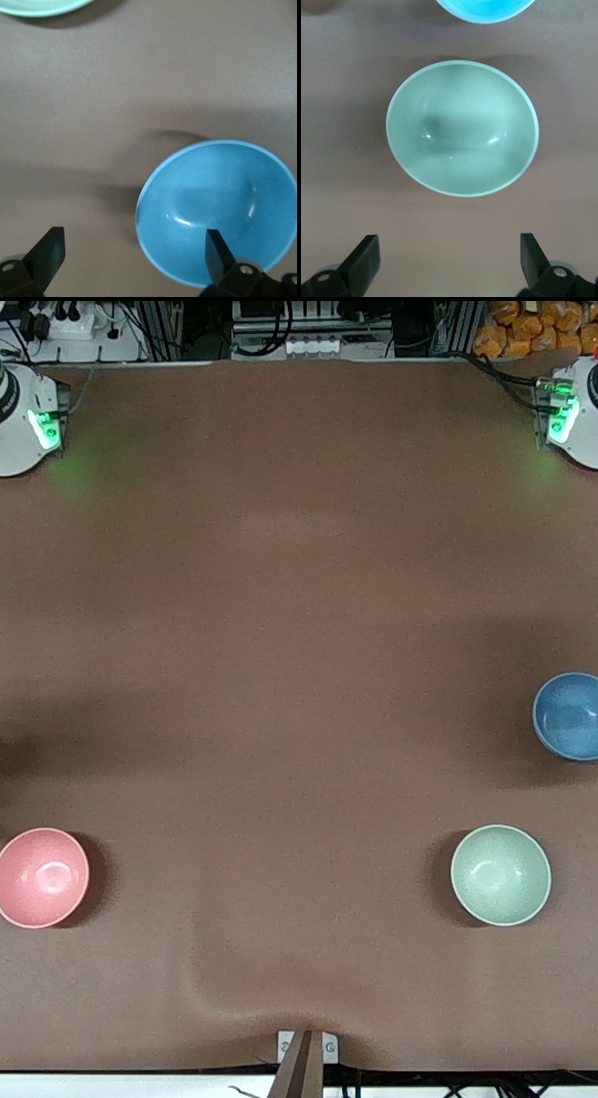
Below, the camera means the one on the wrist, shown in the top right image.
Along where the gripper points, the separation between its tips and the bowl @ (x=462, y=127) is 10.5 centimetres.
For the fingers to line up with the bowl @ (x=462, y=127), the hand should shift 0.7 centimetres to the right.
